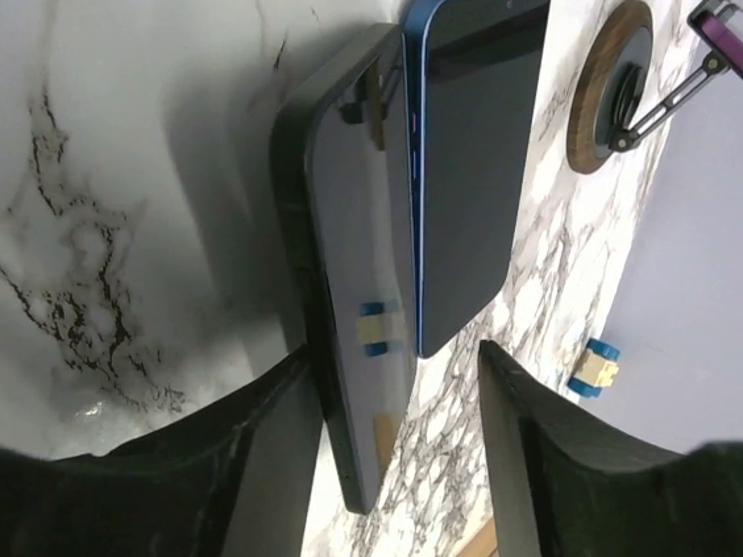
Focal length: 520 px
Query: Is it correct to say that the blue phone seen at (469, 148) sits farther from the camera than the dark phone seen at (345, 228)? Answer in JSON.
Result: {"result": "yes"}
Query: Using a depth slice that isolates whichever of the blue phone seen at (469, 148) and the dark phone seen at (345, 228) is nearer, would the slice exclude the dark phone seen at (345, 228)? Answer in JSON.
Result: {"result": "no"}
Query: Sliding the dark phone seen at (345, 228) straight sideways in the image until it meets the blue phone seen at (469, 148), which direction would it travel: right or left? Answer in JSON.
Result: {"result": "right"}
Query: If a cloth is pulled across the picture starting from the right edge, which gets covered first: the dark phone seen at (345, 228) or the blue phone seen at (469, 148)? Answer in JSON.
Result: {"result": "the blue phone"}
